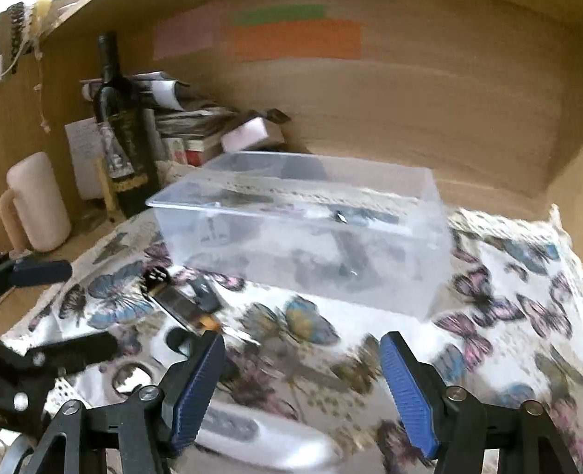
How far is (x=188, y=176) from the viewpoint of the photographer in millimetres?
294

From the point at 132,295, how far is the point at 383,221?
29.6 cm

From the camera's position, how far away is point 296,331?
0.681 feet

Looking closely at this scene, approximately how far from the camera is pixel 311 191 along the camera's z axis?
15.50 inches

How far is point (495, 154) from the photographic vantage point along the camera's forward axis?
33.2cm

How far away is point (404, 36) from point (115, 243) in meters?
0.478

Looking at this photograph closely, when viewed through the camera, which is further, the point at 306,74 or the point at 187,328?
the point at 306,74

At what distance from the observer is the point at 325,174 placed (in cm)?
35.5

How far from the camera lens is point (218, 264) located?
259mm

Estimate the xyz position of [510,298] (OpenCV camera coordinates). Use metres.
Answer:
(0.216, 0.054, 0.215)

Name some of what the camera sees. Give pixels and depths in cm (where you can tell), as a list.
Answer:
- pale pink mug (34,204)
- dark wine bottle (121,135): 32.4 cm
- butterfly cloth (540,293): 21.4 cm
- clear plastic box (428,200)

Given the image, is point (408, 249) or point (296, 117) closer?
point (408, 249)

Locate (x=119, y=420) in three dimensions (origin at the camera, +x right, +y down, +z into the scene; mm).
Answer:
(-51, 51, 59)

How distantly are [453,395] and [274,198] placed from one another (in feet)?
1.162

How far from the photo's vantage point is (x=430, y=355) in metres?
0.179

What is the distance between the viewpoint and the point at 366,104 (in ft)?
1.239

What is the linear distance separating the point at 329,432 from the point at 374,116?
39.4 cm

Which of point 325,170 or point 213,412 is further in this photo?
point 325,170
